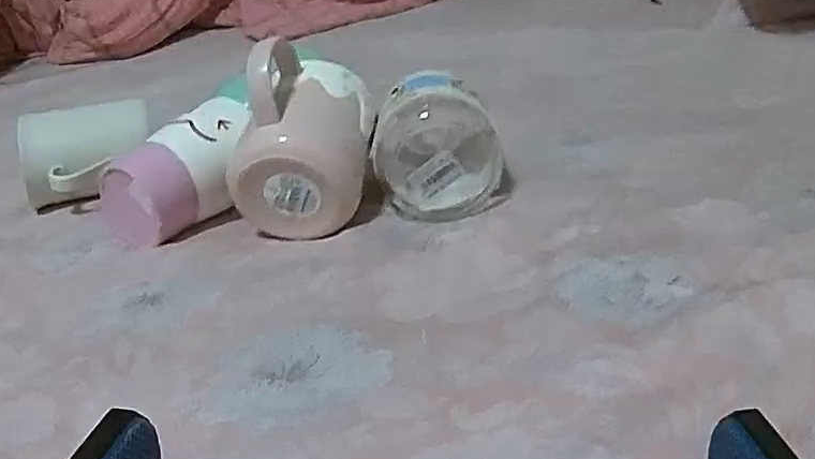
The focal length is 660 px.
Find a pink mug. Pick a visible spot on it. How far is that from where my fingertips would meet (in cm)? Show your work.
Where the fingertips would meet: at (440, 402), depth: about 12.9 cm
Pink mug: at (293, 158), depth: about 37.1 cm
Forward = object depth - fingertip depth = 37.1 - 12.9 = 24.2 cm
Right of the fingertips: about -8.2 cm
Down from the fingertips: about -7.2 cm
Total distance = sqrt(forward^2 + right^2 + down^2) = sqrt(24.2^2 + (-8.2)^2 + (-7.2)^2) = 26.5 cm
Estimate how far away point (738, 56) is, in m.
0.708
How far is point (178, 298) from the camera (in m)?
0.345
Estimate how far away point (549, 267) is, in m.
0.344
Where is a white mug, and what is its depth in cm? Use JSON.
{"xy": [75, 149], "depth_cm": 46.3}
